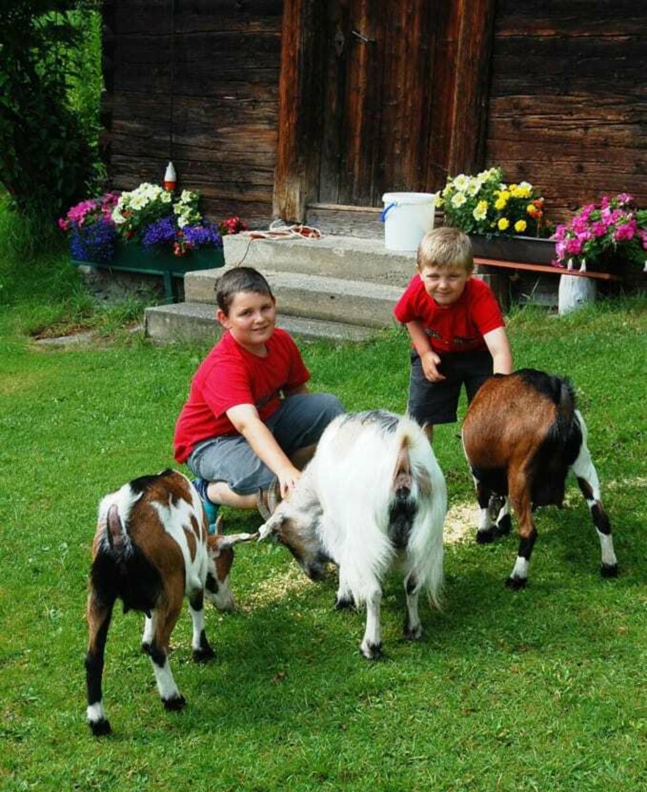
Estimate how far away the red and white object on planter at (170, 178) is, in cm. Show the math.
Opposite edges: (172, 162), (167, 191)
True span ≈ 31.5 cm
Span in the image = sqrt((172 - 167)^2 + (191 - 162)^2) = 29 px
Focal length ≈ 1090 px
Depth = focal length * true span / span in the image = 1090 * 31.5 / 29 = 1184.0 cm
